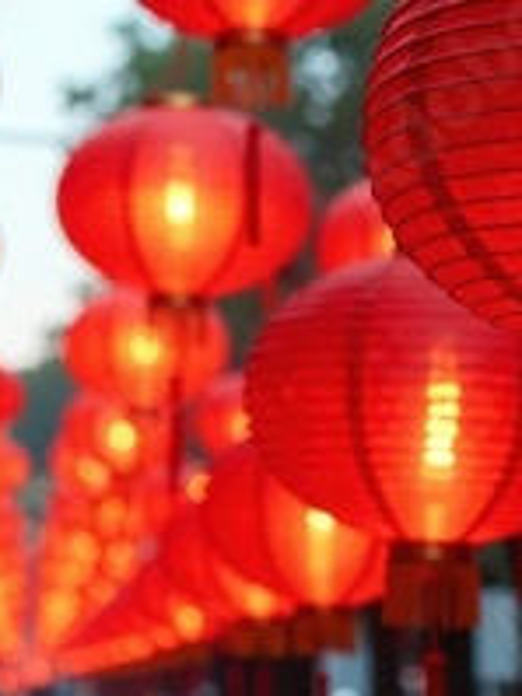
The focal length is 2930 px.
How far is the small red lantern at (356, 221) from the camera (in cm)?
970.7
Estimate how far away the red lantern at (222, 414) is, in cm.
1255.5
